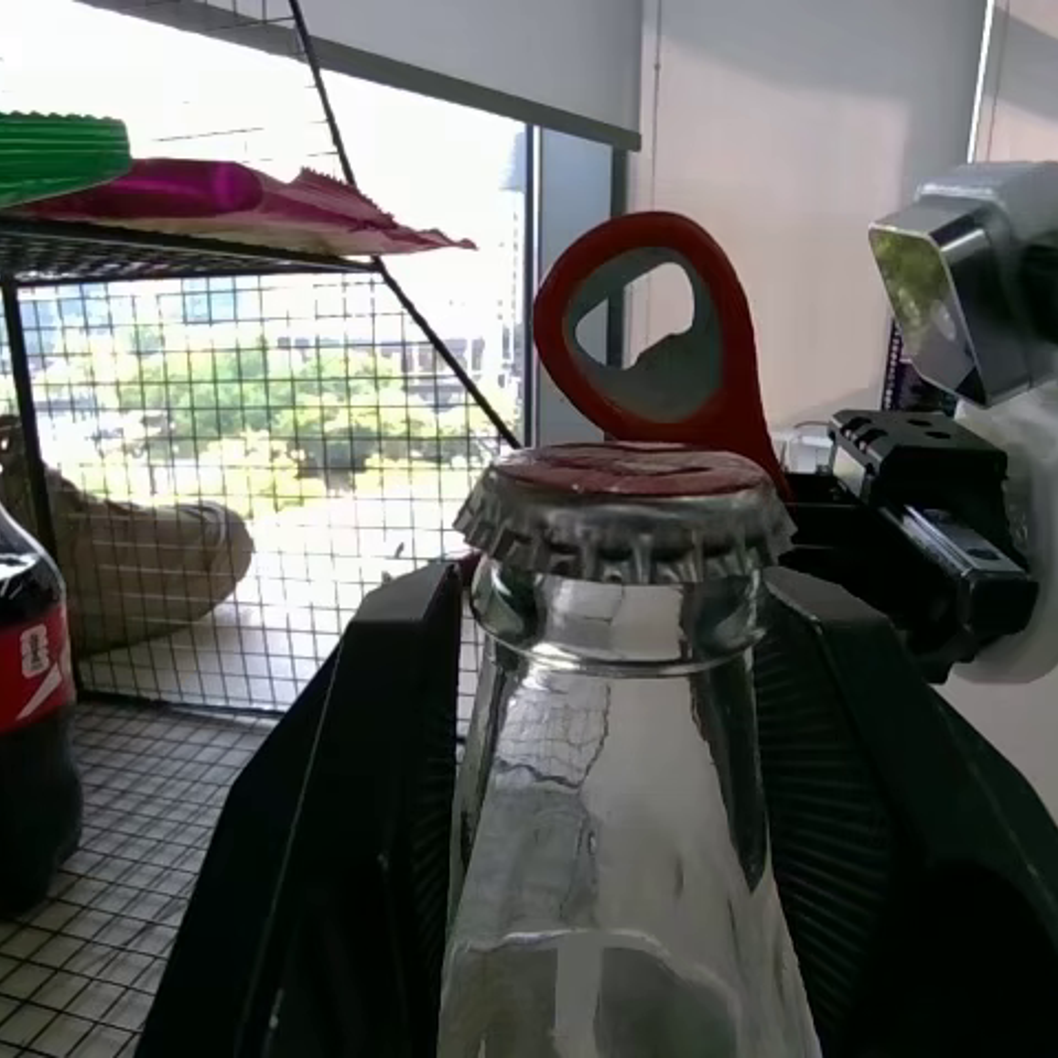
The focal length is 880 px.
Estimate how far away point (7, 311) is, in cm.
38.6
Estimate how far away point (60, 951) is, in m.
0.260
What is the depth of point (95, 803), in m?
0.335
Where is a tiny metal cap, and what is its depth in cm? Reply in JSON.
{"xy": [620, 512], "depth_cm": 7.5}
